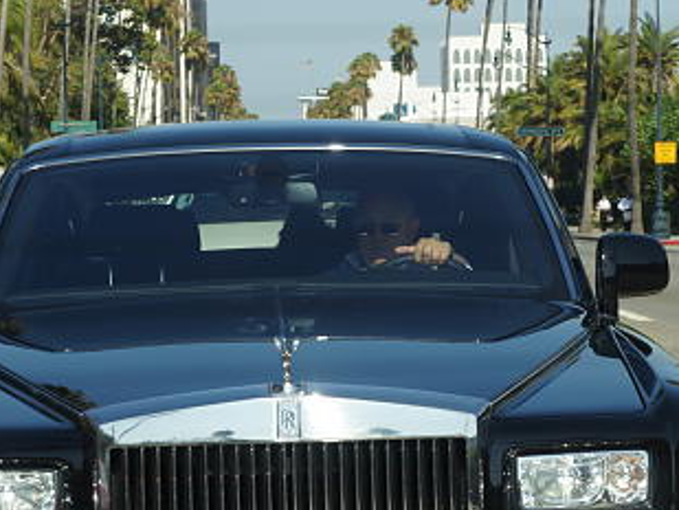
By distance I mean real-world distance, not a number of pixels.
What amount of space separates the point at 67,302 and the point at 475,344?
1350 mm

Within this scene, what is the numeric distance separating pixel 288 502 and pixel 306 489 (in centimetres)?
4

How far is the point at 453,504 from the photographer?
4.01 metres

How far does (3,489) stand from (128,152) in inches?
83.7

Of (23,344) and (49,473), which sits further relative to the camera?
(23,344)

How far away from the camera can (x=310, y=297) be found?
204 inches

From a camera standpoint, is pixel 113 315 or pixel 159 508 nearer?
pixel 159 508

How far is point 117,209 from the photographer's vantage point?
5867 mm

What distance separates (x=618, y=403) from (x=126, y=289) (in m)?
1.77

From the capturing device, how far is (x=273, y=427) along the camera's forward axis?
396 cm

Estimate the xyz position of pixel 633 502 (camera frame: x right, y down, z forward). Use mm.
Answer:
(629, 528, 4145)

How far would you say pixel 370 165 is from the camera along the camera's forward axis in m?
6.03

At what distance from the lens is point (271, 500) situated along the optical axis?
395cm

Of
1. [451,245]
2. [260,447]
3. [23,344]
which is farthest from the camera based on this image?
[451,245]

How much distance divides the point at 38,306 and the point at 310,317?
3.23 feet

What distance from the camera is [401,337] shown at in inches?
183

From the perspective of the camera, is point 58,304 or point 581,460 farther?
point 58,304

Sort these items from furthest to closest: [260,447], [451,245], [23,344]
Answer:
[451,245] > [23,344] > [260,447]

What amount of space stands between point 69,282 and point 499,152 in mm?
1438

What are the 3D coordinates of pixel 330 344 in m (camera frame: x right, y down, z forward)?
(-0.02, 0.21, 4.52)

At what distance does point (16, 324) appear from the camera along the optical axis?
5.24 meters

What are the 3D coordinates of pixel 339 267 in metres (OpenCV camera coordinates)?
(0.00, 0.04, 5.68)

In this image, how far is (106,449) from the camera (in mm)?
4032
